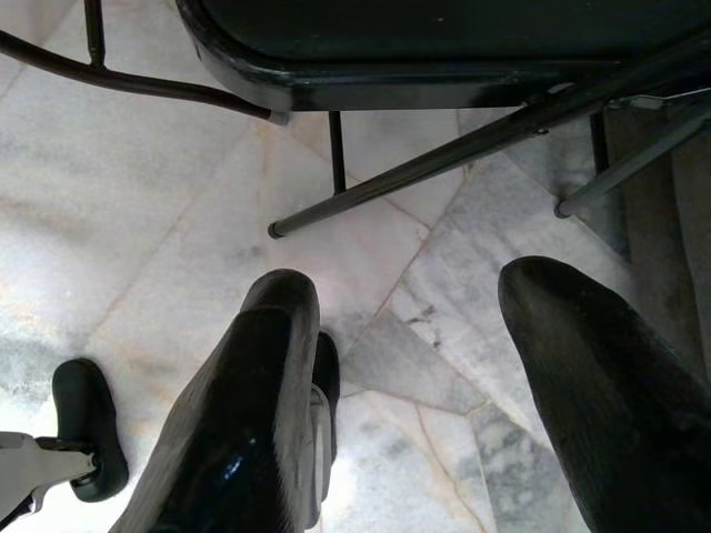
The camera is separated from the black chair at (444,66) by 10 in.
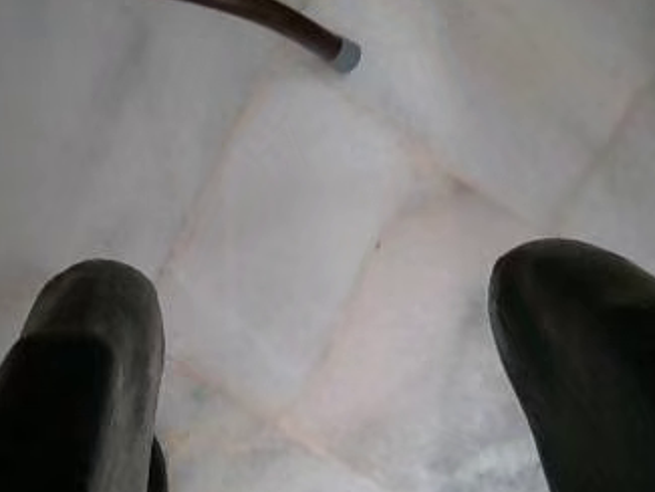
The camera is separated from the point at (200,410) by 26 in.
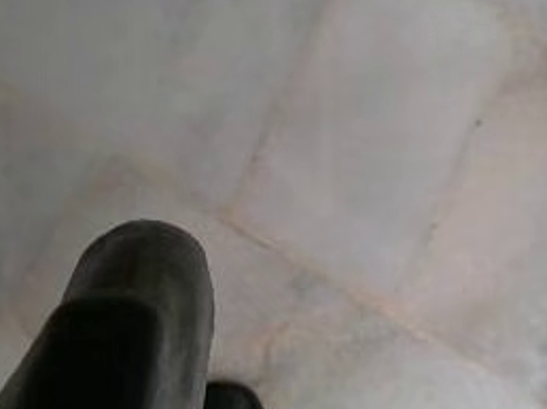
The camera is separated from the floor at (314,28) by 27 in.
